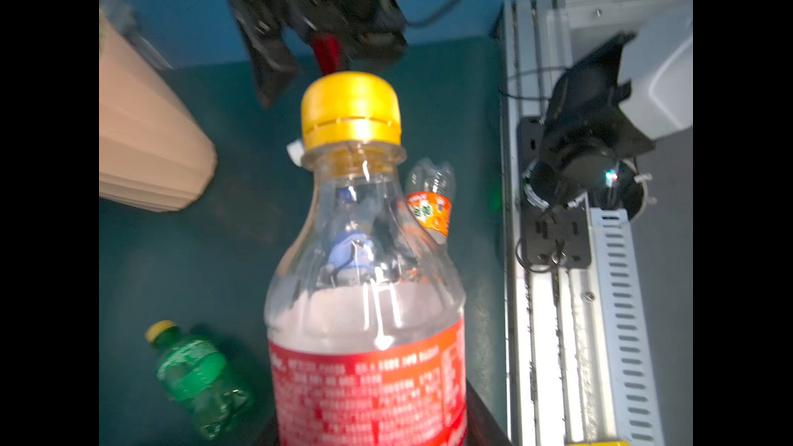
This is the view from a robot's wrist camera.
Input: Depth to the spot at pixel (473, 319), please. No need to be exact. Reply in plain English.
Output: The camera is 30 cm from the spot at pixel (473, 319).
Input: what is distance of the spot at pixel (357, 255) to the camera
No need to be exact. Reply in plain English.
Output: About 6 cm.
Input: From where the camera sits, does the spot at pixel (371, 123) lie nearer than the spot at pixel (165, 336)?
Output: Yes.
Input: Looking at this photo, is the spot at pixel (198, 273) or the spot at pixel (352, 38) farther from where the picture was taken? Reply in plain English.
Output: It's the spot at pixel (198, 273).
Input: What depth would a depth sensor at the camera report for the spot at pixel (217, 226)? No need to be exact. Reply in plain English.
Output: The spot at pixel (217, 226) sits about 36 cm away.
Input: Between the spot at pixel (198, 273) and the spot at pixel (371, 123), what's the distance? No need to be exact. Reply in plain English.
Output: My estimate is 40 cm.
